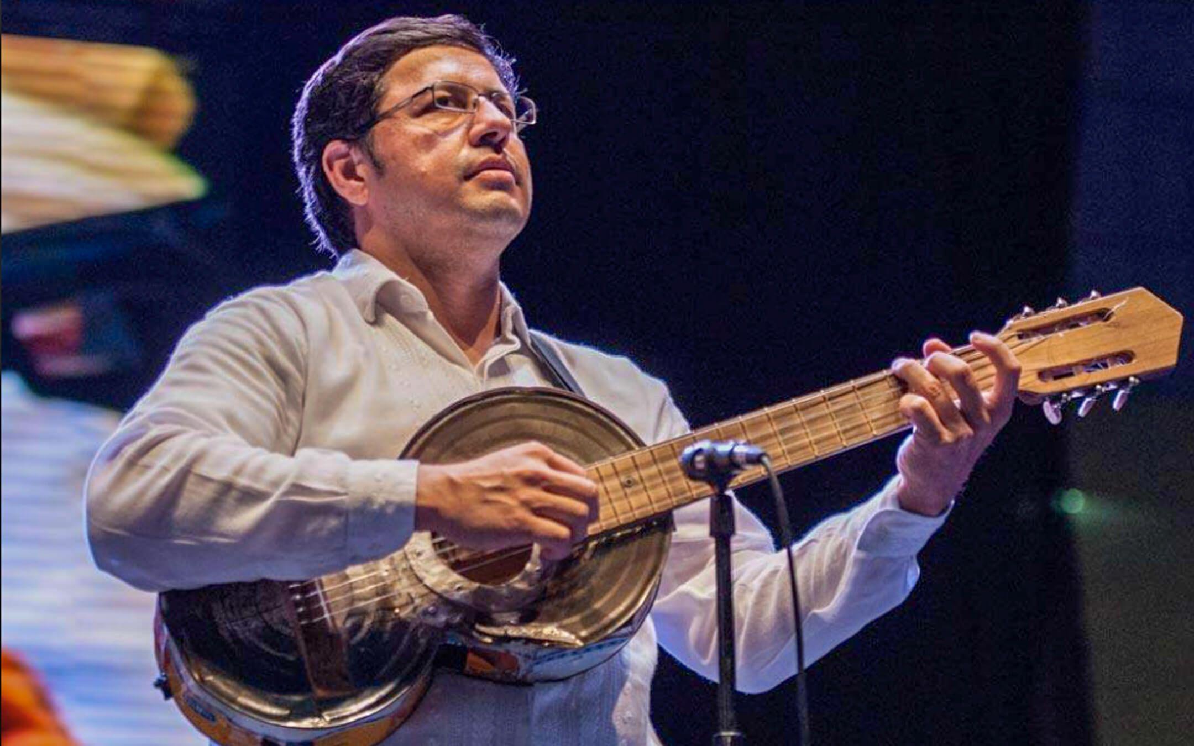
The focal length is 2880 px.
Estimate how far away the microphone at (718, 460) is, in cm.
444.1
